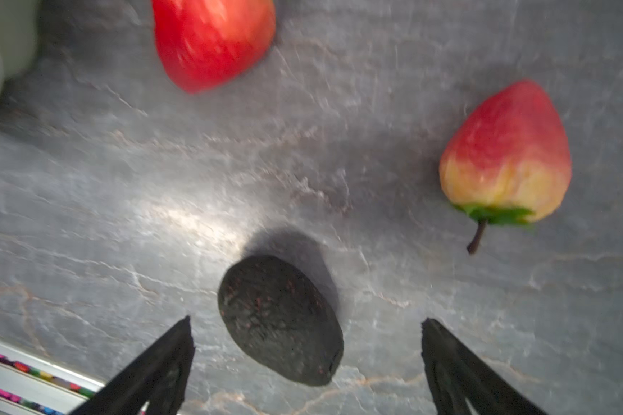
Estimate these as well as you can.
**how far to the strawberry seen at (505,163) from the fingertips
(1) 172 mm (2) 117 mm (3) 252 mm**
(2) 117 mm

